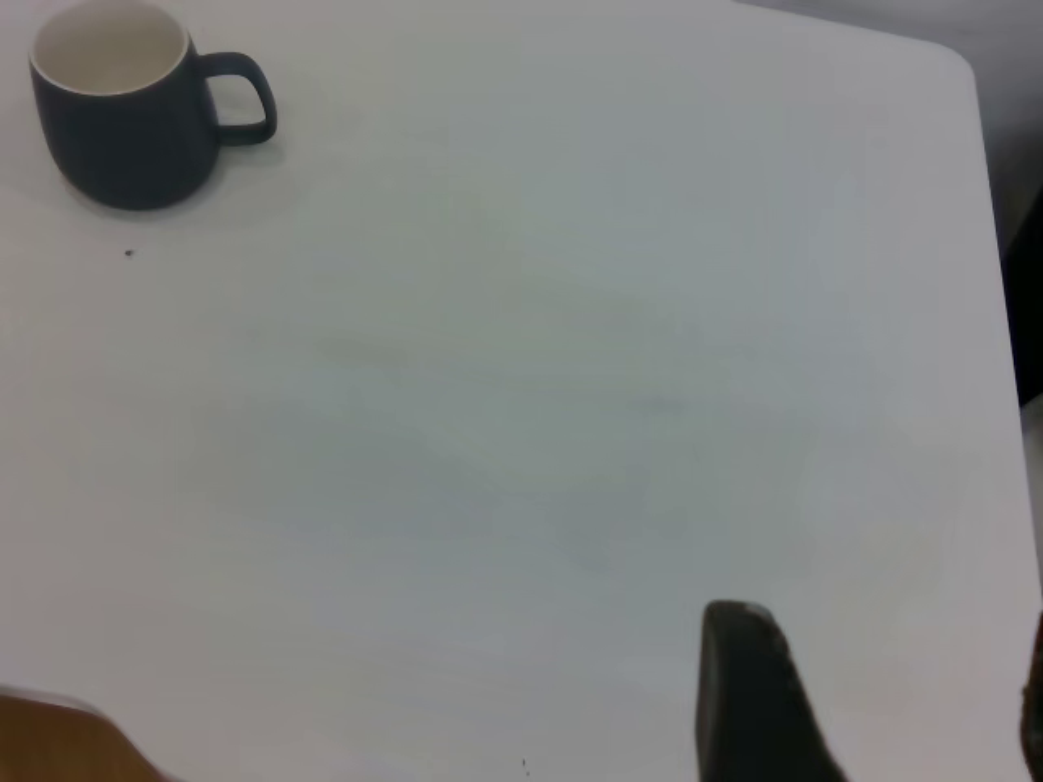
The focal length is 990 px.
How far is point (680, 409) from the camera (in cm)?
53.4
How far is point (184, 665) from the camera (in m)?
0.442
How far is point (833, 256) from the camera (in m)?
0.597
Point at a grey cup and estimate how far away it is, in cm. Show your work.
Location: (123, 124)
Edge pixels: (52, 156), (196, 52)
Apparent span = sqrt((196 - 52)^2 + (156 - 52)^2) = 178 px
True span: about 10.0 cm
Depth = focal length * true span / apparent span = 990 * 10.0 / 178 = 55.6 cm
